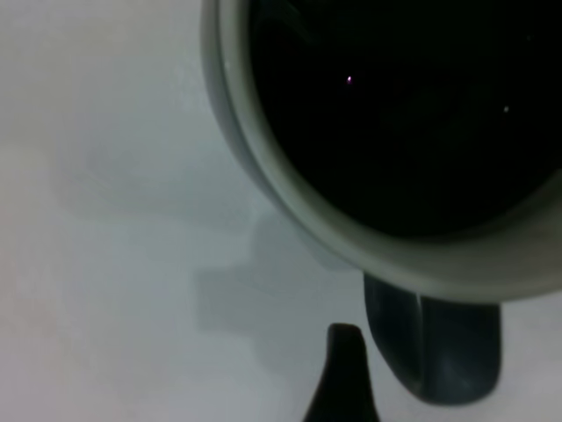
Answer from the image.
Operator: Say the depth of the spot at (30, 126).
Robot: About 172 mm from the camera.
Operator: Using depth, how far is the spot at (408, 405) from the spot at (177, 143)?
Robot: Estimated: 130 mm.
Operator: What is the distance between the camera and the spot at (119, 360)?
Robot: About 192 mm from the camera.
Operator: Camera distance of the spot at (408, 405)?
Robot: I'd say 205 mm.
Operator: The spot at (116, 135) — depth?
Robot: 175 mm, roughly.
